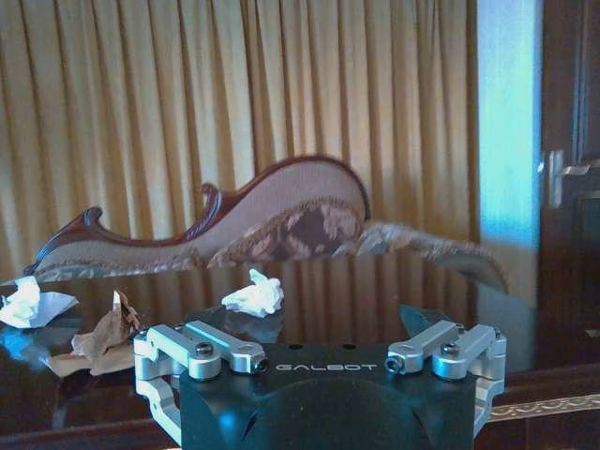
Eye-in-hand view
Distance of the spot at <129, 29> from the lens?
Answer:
Maybe 219.3cm.
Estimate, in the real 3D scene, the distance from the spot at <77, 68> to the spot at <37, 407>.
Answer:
Just about 246.2cm.
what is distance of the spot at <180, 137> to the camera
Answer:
The camera is 229.3cm from the spot at <180, 137>.
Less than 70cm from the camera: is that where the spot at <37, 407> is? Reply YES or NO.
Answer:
YES
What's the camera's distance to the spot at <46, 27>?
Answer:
Depth: 214.2cm.
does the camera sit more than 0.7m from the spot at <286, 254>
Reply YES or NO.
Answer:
YES
